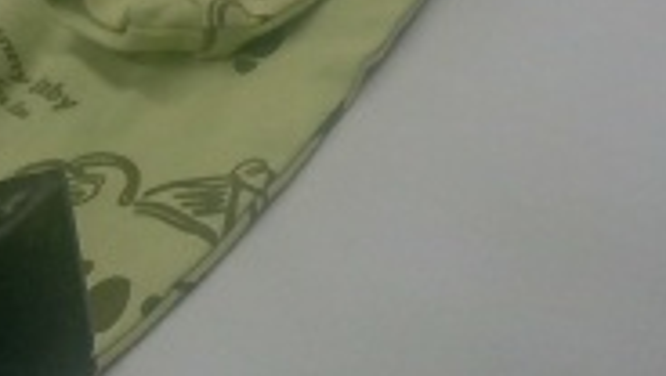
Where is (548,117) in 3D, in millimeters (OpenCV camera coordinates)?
(54, -18, 193)

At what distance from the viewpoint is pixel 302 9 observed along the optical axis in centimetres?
23.4

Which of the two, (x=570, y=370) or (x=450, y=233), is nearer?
(x=570, y=370)

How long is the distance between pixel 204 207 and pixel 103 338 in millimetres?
39

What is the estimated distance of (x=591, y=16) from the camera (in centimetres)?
21.9

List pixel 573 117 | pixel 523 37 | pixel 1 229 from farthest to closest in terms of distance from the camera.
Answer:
pixel 523 37 > pixel 573 117 > pixel 1 229

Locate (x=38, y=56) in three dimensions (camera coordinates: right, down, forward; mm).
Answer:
(-88, -40, 249)

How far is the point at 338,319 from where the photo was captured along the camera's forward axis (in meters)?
0.163

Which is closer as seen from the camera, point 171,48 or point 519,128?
point 519,128

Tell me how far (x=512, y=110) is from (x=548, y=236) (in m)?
0.043

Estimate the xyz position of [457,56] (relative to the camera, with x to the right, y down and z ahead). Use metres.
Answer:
(0.035, -0.037, 0.217)

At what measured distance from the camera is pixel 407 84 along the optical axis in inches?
8.39

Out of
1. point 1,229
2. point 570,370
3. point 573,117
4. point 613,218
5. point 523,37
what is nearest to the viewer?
point 1,229

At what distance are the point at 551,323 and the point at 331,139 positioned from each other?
7.8cm

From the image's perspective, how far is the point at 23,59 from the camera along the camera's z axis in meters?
0.248

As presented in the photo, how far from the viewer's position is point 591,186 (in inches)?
6.85

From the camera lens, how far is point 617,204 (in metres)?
0.169

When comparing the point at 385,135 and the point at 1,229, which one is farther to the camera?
the point at 385,135

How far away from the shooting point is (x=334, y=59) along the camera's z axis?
221 mm

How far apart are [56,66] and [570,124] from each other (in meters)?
0.151

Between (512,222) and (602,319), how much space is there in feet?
0.105

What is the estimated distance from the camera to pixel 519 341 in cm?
15.0
